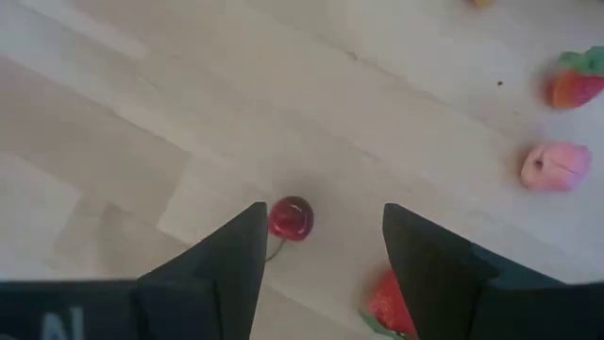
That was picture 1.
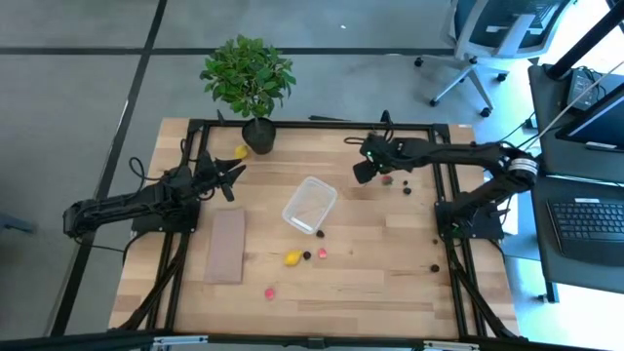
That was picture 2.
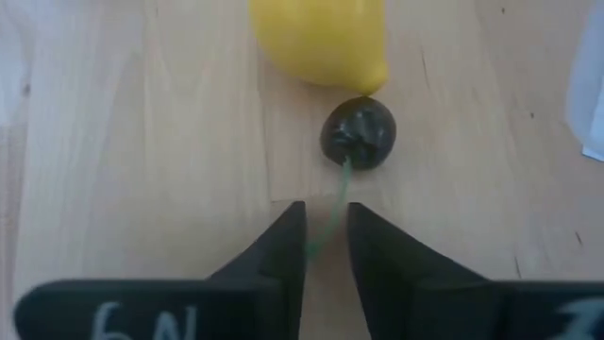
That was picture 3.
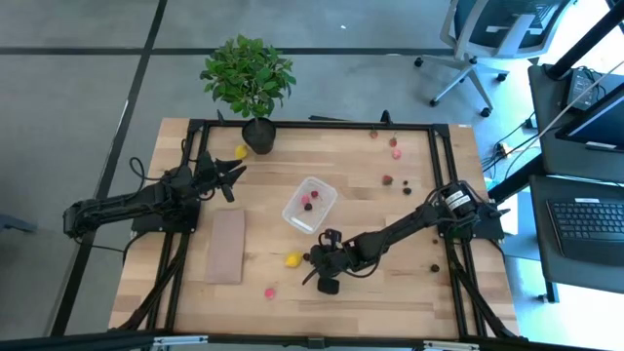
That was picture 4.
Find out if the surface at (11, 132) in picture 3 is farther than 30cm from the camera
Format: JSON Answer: {"answer": false}
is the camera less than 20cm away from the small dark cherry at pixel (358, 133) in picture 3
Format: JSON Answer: {"answer": true}
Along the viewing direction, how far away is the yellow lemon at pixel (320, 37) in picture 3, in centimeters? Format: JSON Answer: {"answer_cm": 8.9}
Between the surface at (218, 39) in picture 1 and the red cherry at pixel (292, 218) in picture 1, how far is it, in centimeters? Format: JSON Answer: {"answer_cm": 11.2}
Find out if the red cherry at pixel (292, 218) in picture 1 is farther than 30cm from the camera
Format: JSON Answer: {"answer": false}
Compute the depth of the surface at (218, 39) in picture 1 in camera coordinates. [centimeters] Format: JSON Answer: {"answer_cm": 17.7}
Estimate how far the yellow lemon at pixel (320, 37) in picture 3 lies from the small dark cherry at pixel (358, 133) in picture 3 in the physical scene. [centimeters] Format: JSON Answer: {"answer_cm": 3.1}
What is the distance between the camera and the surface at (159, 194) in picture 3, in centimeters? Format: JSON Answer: {"answer_cm": 10.8}
